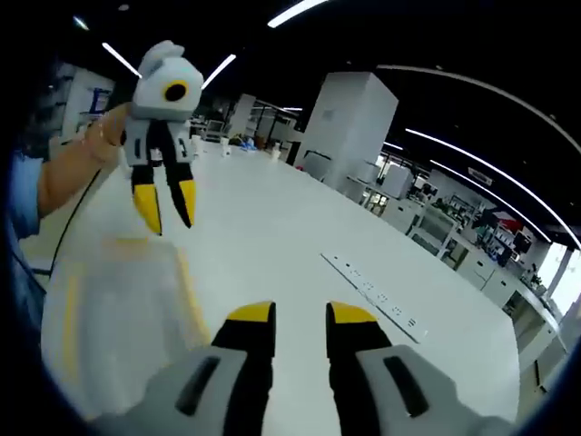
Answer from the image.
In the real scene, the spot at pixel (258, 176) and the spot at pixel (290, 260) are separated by 631 millimeters, point to point.
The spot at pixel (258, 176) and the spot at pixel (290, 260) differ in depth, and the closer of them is the spot at pixel (290, 260).
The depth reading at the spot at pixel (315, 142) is 3262 millimeters.
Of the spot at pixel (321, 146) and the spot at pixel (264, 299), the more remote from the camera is the spot at pixel (321, 146).
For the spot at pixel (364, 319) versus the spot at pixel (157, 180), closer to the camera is the spot at pixel (364, 319).
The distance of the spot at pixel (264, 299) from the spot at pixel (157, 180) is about 526 millimeters.
